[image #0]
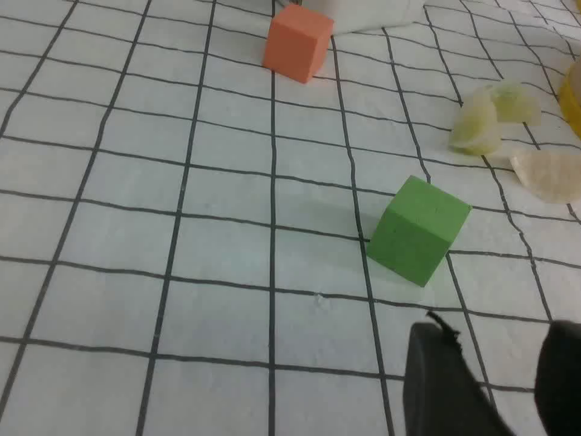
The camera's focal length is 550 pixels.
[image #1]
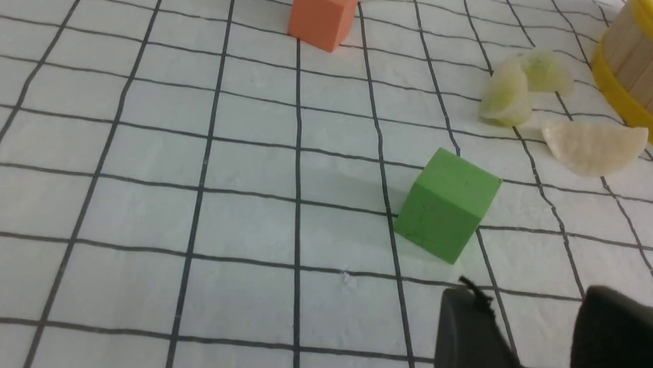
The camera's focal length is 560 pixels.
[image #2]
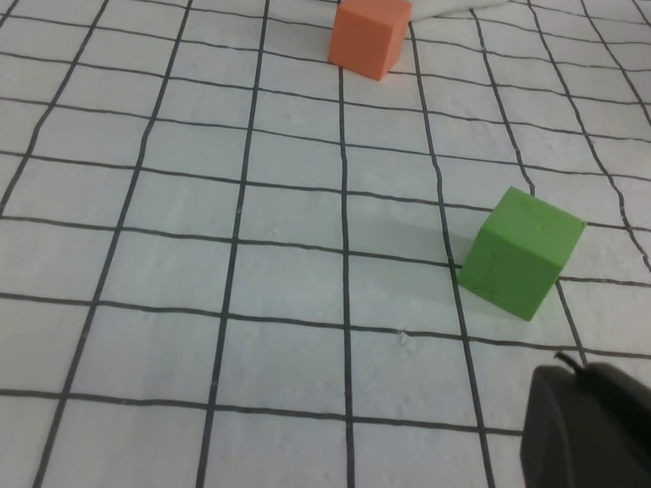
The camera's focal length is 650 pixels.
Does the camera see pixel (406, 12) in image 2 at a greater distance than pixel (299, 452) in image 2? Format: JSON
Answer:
{"estimate": true}
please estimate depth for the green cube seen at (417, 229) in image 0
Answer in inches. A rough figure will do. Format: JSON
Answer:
{"estimate_in": 10}
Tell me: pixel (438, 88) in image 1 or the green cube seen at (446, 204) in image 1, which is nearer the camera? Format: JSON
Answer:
{"estimate": "green cube seen at (446, 204) in image 1"}
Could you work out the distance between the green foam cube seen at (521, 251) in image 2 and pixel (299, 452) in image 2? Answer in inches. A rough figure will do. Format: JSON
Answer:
{"estimate_in": 5}
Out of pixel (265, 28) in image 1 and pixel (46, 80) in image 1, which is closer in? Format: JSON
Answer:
{"estimate": "pixel (46, 80) in image 1"}
